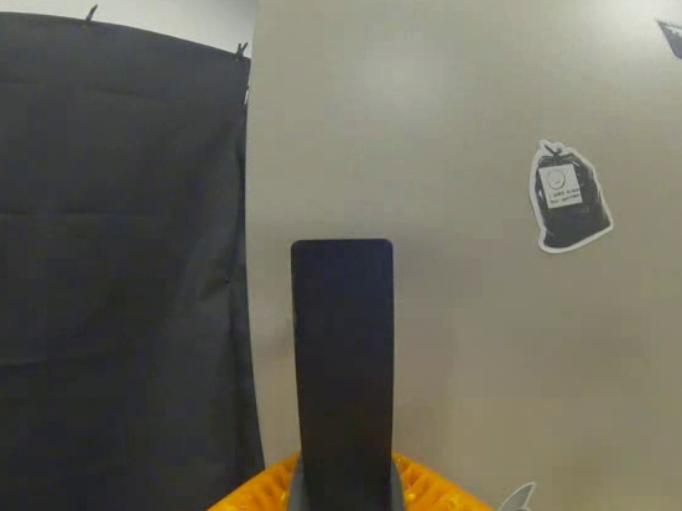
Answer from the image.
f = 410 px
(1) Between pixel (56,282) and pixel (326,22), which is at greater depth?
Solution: Pixel (56,282).
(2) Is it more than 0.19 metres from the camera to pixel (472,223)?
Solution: No.
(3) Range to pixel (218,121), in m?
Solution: 1.21 metres.
